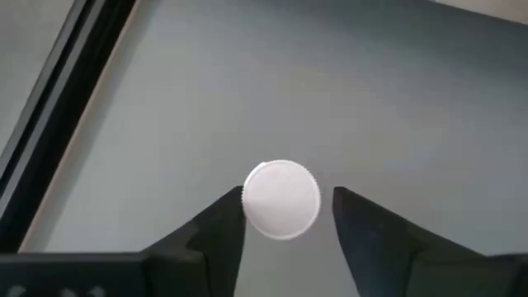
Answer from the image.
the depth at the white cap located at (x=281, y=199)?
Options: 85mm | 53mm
85mm
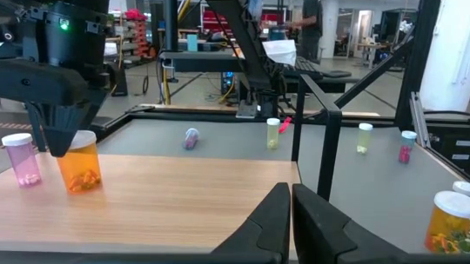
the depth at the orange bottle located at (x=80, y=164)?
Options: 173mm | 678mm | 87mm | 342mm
342mm
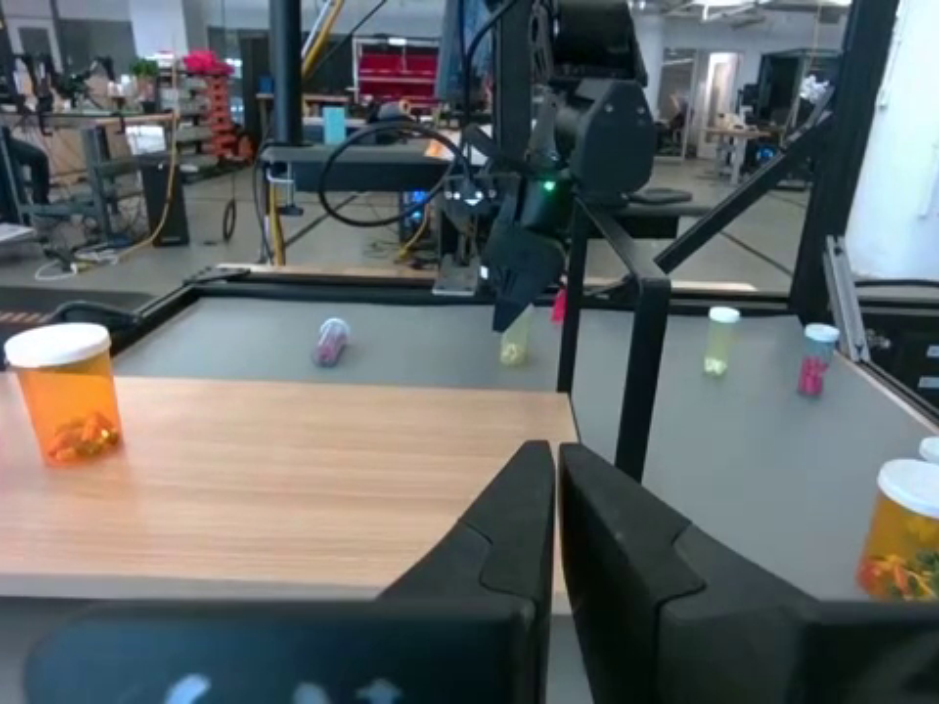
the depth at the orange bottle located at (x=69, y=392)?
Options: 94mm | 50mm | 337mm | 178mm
337mm
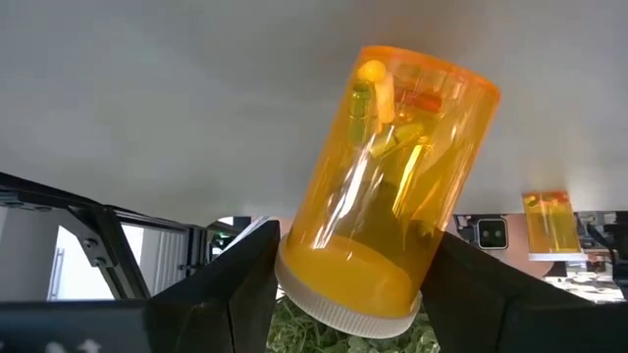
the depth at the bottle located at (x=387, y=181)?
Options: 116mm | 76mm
76mm
